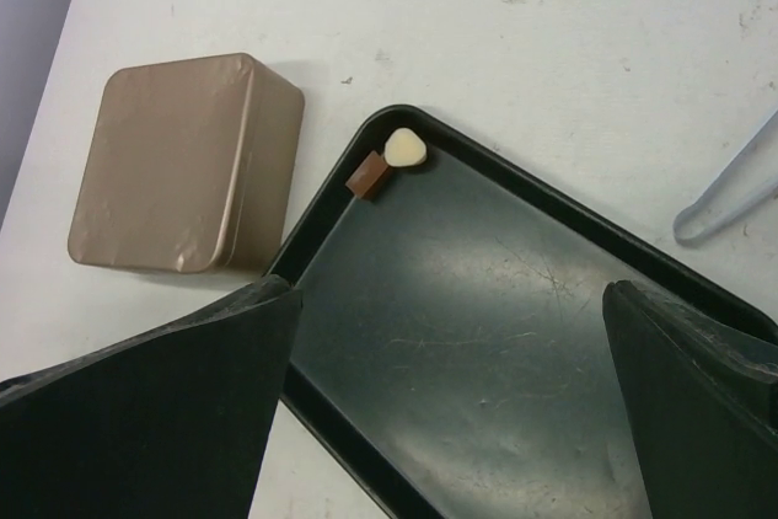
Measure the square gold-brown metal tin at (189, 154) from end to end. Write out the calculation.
Real size: about 18.1 cm
Edge pixels: (169, 270), (206, 57)
Size in the image = sqrt((206 - 169)^2 + (270 - 57)^2) = 216 px
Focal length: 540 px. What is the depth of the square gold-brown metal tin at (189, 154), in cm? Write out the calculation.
Distance from the camera = focal length * real size / size in the image = 540 * 18.1 / 216 = 45.2 cm
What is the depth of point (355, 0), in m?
0.491
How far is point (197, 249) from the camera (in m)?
0.408
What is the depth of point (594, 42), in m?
0.396
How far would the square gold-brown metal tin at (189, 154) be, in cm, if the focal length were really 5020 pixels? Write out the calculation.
Distance from the camera = focal length * real size / size in the image = 5020 * 18.1 / 216 = 420.7 cm
